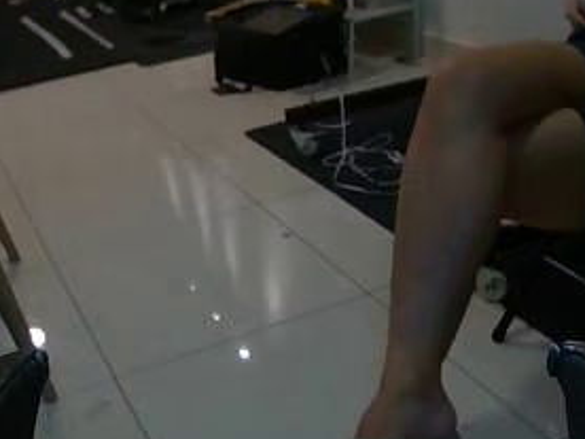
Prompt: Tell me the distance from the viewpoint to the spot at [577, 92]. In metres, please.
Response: 1.05 meters

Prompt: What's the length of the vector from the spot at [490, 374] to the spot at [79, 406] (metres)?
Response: 0.73 meters

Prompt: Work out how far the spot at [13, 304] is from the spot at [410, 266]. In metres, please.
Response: 0.84 meters

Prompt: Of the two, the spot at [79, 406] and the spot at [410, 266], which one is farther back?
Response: The spot at [79, 406]

